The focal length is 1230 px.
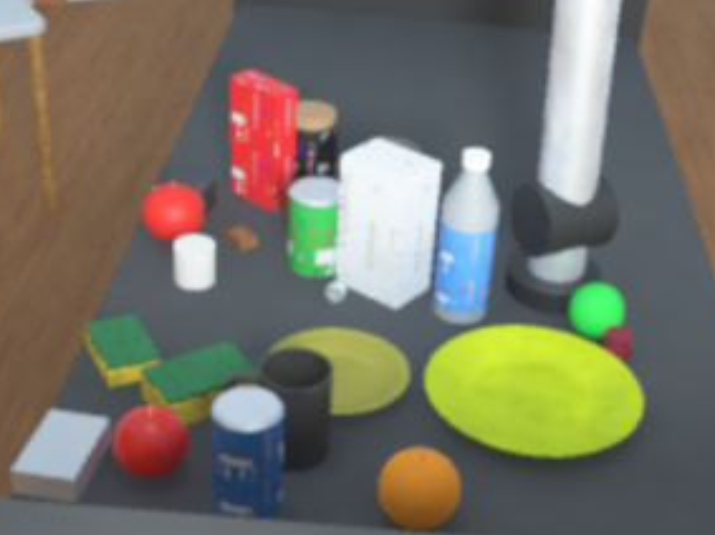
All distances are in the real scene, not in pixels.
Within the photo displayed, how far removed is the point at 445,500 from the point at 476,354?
0.306 metres

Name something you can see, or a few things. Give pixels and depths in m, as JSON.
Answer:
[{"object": "can", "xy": [314, 225], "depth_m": 1.528}, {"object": "sponge", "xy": [193, 379], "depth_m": 1.307}, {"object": "box", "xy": [264, 140], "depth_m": 1.675}]

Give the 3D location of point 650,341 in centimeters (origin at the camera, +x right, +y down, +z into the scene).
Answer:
(35.8, 9.1, 148.5)

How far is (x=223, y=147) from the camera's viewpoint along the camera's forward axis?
6.179 feet

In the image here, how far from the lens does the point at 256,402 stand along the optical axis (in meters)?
1.142

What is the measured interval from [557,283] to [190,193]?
48.6 cm

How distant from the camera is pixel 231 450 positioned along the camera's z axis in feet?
3.692

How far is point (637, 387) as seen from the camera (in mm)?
1368

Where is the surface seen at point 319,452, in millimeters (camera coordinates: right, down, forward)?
(-38, 189, 1247)

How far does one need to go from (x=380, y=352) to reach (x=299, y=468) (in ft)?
0.717

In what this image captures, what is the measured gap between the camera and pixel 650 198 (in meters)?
1.820

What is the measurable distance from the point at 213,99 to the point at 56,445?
0.936m

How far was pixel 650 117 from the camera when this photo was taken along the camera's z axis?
208.1cm

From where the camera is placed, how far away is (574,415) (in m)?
1.344

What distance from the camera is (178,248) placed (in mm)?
1519
